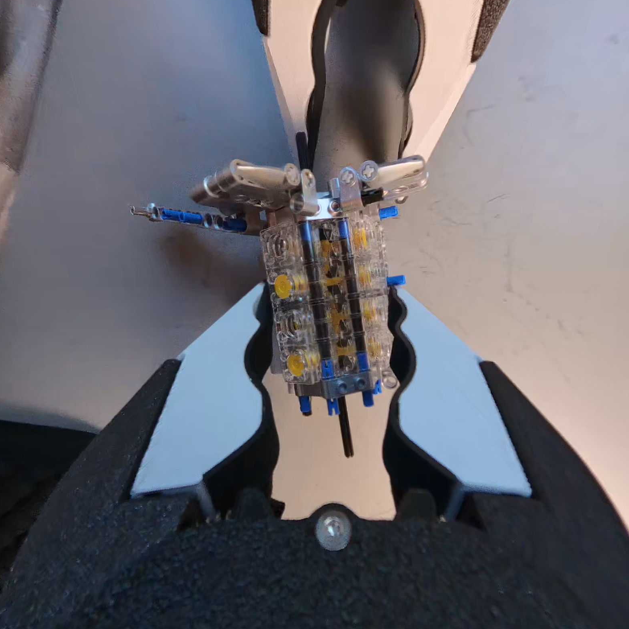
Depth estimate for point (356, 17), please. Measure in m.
0.19
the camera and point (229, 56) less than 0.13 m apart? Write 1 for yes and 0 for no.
0
